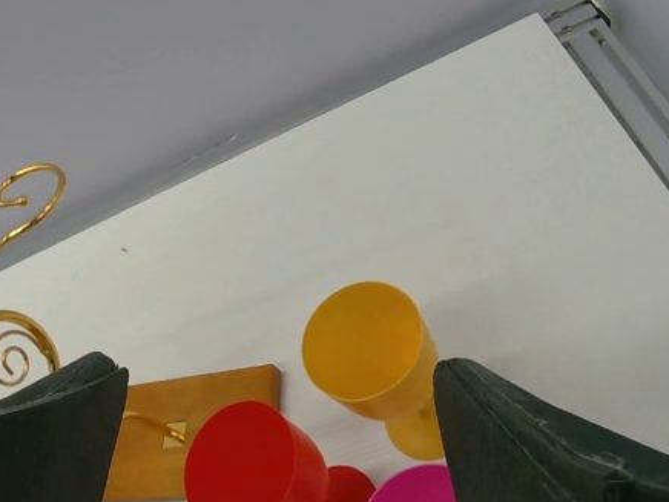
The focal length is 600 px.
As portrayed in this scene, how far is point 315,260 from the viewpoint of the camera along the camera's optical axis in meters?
0.65

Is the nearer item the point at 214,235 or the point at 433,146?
the point at 433,146

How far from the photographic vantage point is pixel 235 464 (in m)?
0.38

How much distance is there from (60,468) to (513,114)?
0.63 meters

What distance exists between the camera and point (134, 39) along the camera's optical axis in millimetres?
663

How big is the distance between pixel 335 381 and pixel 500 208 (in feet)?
0.95

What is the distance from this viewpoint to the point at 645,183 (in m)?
0.56

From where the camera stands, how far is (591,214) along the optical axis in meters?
0.56

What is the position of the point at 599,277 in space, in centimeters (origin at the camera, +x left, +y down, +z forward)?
(-22.4, 2.3, 52.8)

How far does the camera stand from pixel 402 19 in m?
0.72

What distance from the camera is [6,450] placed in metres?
0.08

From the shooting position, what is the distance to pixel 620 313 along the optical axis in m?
0.51

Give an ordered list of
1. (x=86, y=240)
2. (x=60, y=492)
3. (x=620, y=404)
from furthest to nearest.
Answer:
(x=86, y=240), (x=620, y=404), (x=60, y=492)

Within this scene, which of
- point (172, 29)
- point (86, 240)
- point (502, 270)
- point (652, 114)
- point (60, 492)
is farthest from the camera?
point (86, 240)

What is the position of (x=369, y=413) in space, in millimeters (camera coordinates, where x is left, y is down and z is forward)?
(-22, 107, 393)

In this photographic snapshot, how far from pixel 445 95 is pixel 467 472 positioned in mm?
627

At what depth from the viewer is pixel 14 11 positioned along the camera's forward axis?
60.8 cm

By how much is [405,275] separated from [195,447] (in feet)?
0.94

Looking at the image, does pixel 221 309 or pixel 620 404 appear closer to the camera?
pixel 620 404

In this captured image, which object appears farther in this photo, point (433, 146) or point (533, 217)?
point (433, 146)

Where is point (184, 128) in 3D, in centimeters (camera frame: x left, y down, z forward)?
(19.4, -15.8, 77.8)

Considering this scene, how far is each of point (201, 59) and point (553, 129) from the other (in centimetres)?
39.4

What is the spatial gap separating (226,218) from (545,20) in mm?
434
